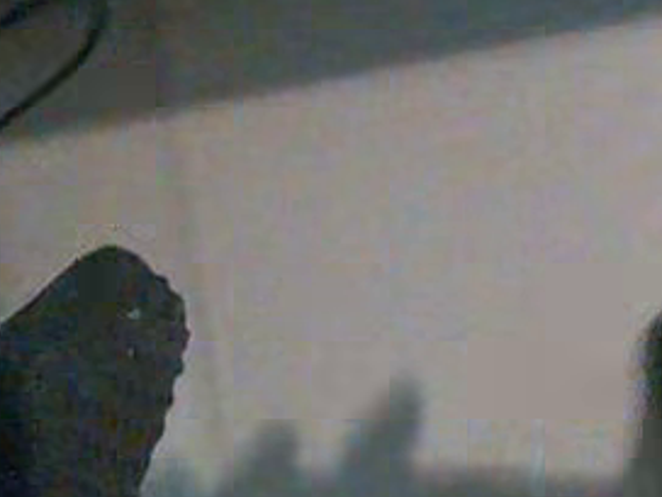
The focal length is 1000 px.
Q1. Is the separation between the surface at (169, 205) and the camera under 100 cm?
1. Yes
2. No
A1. 1

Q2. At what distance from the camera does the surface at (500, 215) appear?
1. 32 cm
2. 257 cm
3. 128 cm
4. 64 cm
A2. 4

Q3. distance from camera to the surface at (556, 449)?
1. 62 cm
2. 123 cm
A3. 1

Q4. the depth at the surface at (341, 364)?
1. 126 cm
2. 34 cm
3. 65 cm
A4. 3

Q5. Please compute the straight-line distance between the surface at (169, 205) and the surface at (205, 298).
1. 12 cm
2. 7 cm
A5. 2

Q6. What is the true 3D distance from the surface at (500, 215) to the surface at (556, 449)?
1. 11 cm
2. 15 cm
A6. 2

